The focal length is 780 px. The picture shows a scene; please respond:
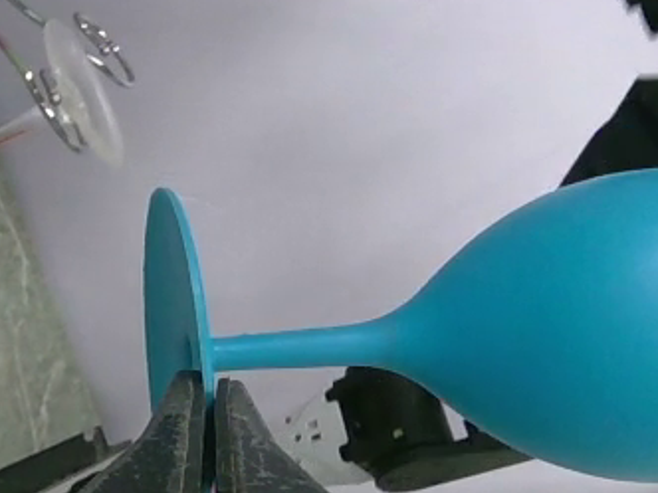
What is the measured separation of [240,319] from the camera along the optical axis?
917mm

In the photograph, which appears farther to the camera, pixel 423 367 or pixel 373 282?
pixel 373 282

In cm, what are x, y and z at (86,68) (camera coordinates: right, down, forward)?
(-11.3, -8.3, 35.4)

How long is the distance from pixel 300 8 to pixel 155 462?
2.861 ft

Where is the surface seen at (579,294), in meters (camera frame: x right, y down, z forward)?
(0.042, 0.008, 0.139)

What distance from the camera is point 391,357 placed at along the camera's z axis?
0.16m

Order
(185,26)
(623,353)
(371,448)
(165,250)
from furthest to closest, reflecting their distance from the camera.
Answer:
1. (185,26)
2. (371,448)
3. (165,250)
4. (623,353)

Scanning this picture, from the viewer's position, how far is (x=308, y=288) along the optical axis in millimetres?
906

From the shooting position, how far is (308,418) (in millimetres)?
581

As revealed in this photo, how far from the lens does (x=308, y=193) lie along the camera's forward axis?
908 mm

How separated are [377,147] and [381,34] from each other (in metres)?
0.13

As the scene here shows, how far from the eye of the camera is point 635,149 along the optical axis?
1.293 feet

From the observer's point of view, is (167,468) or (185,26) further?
(185,26)

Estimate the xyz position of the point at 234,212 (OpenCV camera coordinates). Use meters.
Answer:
(-0.113, -0.040, 0.921)

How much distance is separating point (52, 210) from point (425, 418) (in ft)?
2.00

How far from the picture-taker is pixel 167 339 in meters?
0.16

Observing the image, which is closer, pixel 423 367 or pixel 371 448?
pixel 423 367

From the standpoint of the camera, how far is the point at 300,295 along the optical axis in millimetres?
907

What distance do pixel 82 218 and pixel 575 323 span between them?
88.7 centimetres

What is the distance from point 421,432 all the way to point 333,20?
0.54 meters

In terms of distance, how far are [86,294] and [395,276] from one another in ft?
1.26

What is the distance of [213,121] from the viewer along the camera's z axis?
0.93m

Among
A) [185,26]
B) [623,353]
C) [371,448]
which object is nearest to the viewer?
[623,353]
